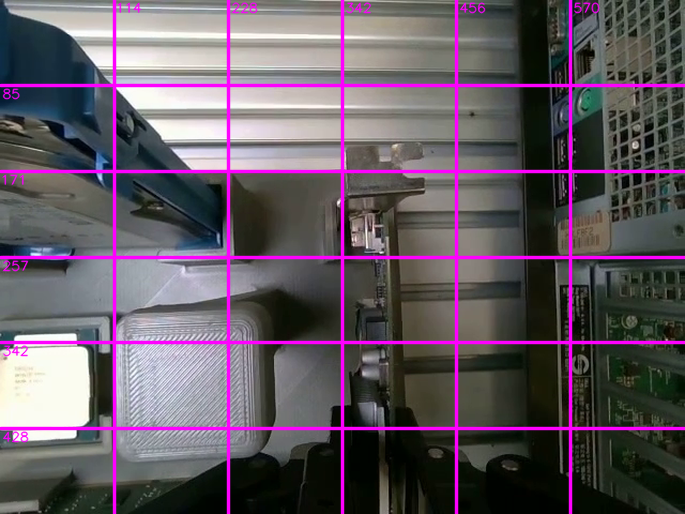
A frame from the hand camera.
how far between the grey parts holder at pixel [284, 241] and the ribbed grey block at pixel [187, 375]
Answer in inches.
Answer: About 5.8 inches.
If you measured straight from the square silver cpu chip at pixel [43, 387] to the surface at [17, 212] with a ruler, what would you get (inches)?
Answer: About 4.3 inches.
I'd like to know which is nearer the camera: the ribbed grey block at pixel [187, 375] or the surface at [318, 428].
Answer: The ribbed grey block at pixel [187, 375].
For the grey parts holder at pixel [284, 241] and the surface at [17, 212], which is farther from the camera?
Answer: The grey parts holder at pixel [284, 241].
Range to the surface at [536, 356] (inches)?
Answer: About 8.4 inches.
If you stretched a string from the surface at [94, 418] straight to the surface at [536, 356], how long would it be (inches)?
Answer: About 8.6 inches.
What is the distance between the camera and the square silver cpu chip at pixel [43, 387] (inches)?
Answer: About 7.7 inches.
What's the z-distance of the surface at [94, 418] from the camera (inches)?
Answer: About 7.8 inches.
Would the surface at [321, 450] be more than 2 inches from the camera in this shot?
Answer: Yes.
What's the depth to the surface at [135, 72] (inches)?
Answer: About 9.0 inches.
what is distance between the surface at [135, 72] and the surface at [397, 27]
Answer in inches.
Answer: About 5.8 inches.
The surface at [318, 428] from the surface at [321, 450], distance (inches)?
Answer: About 4.8 inches.
